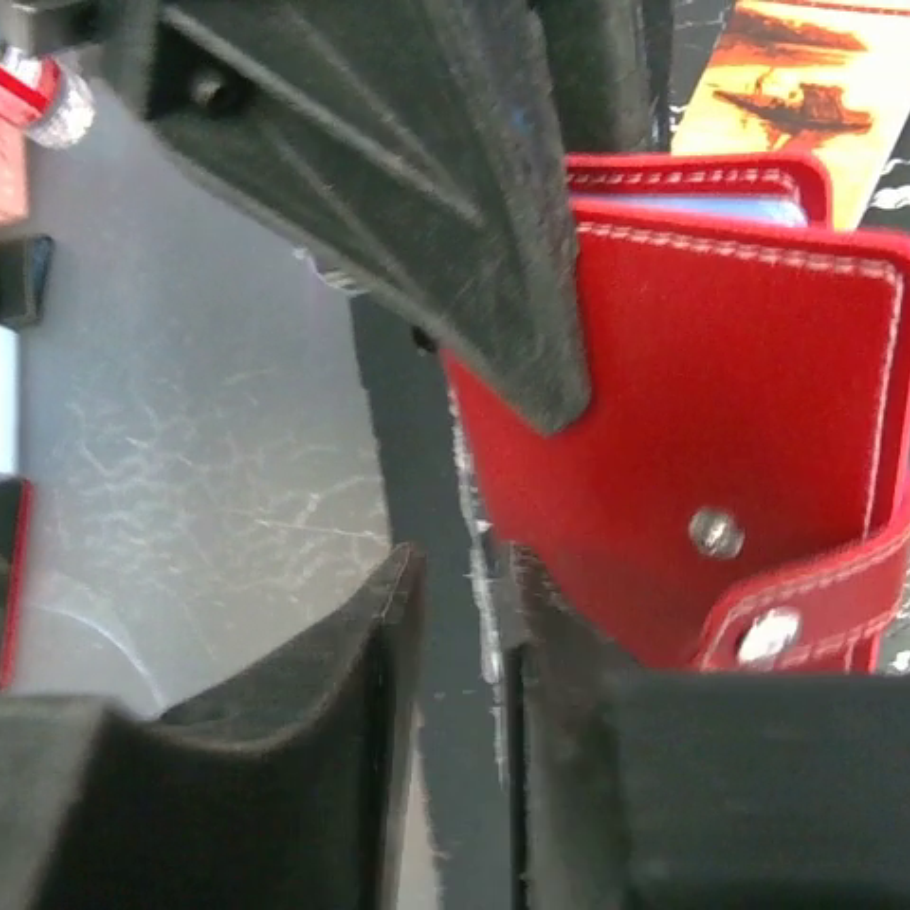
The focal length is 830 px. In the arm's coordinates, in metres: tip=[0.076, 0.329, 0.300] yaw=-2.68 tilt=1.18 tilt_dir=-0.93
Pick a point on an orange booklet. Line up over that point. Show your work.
Orange booklet: pixel (821, 61)
Spot straight below the gripper: (714, 637)
Offset right in the picture ~ 0.083 m
Offset up in the picture ~ 0.288 m
Picture right, in the arm's axes = (cos(yaw), sin(yaw)) = (cos(-2.68), sin(-2.68)) = (-0.895, -0.445)
Picture up, in the arm's axes = (-sin(yaw), cos(yaw)) = (0.445, -0.895)
Move = offset right * picture right + offset up * picture up = 0.083 * (-0.895, -0.445) + 0.288 * (0.445, -0.895) = (0.054, -0.295) m
Goal = tip + move = (0.076, 0.329) + (0.054, -0.295) = (0.130, 0.034) m
Distance to move = sqrt(0.054**2 + (-0.295)**2) = 0.300 m
Already lined up (within 0.02 m)? 0.300 >= 0.02, so no
